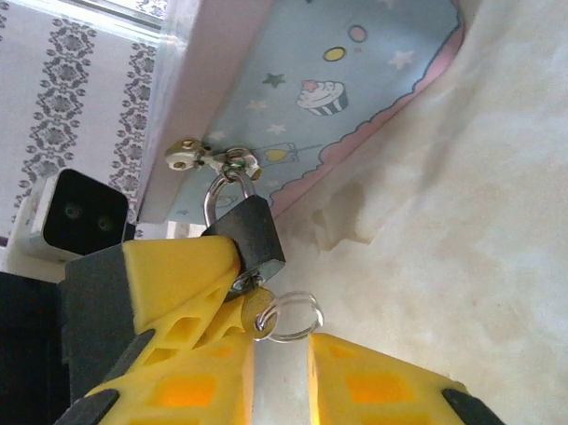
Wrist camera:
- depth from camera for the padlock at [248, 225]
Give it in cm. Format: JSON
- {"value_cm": 13.1}
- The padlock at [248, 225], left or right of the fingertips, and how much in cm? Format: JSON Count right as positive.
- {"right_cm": -1.1}
